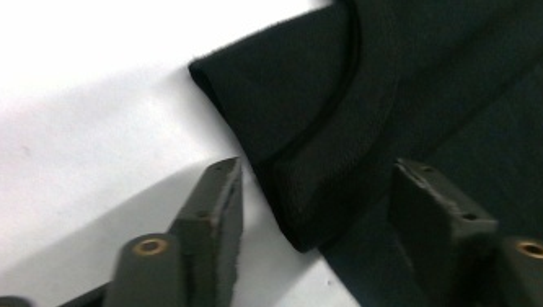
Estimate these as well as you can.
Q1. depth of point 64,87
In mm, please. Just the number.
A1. 112

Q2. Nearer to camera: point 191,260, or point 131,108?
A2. point 191,260

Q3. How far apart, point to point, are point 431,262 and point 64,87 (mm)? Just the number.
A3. 114

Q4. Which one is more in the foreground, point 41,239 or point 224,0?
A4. point 41,239

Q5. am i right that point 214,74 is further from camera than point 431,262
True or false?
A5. true

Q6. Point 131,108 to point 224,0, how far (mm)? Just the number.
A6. 61

